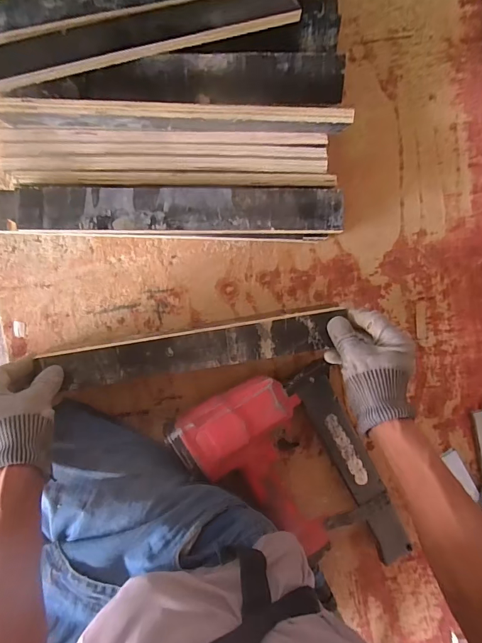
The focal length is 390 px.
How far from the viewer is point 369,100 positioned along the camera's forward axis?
1.807 ft

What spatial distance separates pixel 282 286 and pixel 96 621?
1.448ft

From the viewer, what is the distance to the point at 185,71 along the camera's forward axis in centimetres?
45.2

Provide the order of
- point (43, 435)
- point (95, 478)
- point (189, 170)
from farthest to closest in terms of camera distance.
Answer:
point (189, 170), point (95, 478), point (43, 435)

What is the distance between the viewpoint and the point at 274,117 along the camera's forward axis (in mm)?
437

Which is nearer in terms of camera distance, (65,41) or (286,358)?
(65,41)

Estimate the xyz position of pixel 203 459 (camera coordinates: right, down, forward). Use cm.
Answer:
(-4.6, 16.6, 45.9)

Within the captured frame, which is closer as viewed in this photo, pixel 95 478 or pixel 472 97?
pixel 95 478

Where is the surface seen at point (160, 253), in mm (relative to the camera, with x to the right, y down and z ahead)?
(-107, -88, 524)

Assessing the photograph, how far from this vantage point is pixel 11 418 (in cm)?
36.6

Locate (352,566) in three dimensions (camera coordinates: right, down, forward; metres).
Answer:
(0.166, 0.368, 0.570)

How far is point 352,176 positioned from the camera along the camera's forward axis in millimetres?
555

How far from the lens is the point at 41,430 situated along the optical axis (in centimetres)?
37.5

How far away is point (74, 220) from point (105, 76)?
6.10 inches

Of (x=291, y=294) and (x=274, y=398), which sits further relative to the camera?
(x=291, y=294)

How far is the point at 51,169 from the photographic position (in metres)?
0.461

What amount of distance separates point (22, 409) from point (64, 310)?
17.2 centimetres

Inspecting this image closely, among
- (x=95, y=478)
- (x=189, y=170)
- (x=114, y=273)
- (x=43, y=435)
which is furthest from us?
(x=114, y=273)

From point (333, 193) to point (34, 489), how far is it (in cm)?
45.5

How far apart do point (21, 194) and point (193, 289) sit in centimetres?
22.7

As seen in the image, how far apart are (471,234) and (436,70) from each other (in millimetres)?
215

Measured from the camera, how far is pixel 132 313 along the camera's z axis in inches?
20.52

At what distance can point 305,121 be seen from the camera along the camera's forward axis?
1.460 feet
